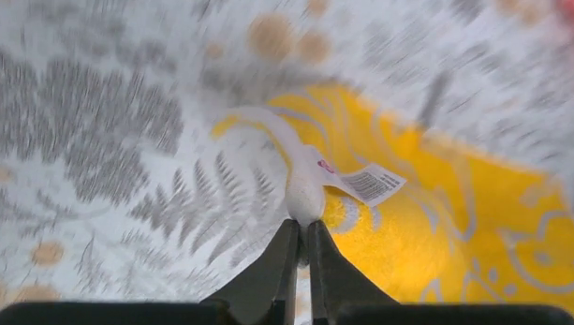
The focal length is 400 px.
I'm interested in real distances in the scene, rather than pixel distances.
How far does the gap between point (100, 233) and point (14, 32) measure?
15.7cm

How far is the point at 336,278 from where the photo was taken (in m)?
0.090

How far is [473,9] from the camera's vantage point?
431 mm

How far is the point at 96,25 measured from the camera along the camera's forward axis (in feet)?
1.018

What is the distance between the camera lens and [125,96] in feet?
1.057

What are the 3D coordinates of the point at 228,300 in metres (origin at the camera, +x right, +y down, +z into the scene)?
(-0.011, 0.027, 0.079)

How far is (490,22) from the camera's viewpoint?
44.0cm

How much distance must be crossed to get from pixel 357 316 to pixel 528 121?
536mm

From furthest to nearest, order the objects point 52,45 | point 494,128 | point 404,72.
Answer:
point 494,128, point 404,72, point 52,45

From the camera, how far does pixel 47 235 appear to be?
1.029ft

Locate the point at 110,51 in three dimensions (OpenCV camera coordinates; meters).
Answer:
(-0.133, -0.084, 0.315)

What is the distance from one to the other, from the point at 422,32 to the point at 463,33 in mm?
54

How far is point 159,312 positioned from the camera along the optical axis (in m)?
0.034

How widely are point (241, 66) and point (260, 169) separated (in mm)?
91

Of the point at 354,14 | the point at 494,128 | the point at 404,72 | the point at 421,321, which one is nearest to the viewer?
the point at 421,321

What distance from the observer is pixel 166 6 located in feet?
1.066

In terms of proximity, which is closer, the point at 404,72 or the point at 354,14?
the point at 354,14

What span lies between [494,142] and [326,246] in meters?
0.424

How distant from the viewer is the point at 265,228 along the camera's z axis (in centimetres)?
37.5

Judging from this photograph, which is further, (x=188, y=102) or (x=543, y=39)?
(x=543, y=39)

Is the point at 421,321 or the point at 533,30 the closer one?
the point at 421,321

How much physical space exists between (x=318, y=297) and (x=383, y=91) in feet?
1.142

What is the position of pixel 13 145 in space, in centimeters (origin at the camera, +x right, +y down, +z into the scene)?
(-19.6, -1.2, 30.0)
